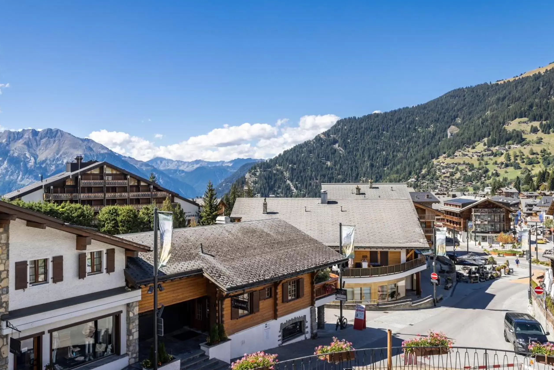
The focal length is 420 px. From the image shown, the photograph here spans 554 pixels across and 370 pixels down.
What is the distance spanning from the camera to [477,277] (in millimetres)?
55591

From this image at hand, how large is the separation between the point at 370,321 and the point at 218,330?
16840 mm

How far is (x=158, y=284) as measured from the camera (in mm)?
18578

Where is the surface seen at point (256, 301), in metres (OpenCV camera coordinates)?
(-1.15, 6.37, 23.11)

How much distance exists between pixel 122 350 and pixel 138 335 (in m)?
1.16

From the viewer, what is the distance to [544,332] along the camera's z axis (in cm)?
2689

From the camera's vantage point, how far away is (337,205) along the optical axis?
49080 millimetres

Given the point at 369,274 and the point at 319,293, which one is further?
the point at 369,274

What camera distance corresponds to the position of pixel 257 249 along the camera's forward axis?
84.7ft

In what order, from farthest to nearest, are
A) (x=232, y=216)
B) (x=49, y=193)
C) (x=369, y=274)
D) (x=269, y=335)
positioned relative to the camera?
1. (x=49, y=193)
2. (x=232, y=216)
3. (x=369, y=274)
4. (x=269, y=335)

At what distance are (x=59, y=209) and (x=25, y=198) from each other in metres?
19.3

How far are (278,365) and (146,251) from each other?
8467 mm

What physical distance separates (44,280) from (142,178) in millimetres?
62134

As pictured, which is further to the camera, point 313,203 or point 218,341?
point 313,203

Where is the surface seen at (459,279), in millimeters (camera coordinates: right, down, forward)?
(23826, 12380, 55995)

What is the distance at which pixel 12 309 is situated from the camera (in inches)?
573

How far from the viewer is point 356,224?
147ft

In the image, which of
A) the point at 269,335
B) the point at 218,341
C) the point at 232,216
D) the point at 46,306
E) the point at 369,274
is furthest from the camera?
the point at 232,216

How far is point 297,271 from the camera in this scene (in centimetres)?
2458

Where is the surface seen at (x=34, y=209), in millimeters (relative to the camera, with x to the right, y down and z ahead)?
(-28041, 2793, 47565)

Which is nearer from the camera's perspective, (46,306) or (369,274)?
(46,306)

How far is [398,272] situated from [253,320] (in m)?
20.7

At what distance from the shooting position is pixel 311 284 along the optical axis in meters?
27.1
